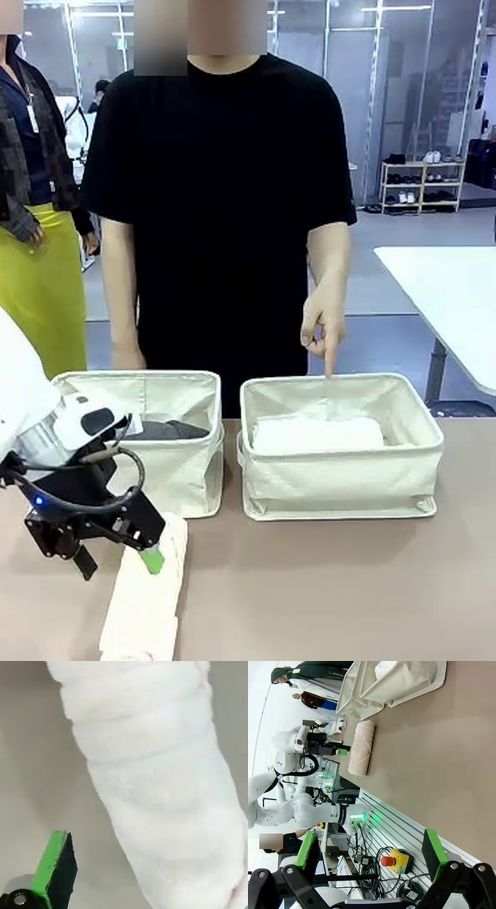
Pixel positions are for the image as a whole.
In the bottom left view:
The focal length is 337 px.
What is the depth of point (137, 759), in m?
0.151
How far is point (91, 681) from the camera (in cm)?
13.9
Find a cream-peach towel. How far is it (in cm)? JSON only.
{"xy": [146, 739], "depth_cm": 14.8}
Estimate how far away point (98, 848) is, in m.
0.222
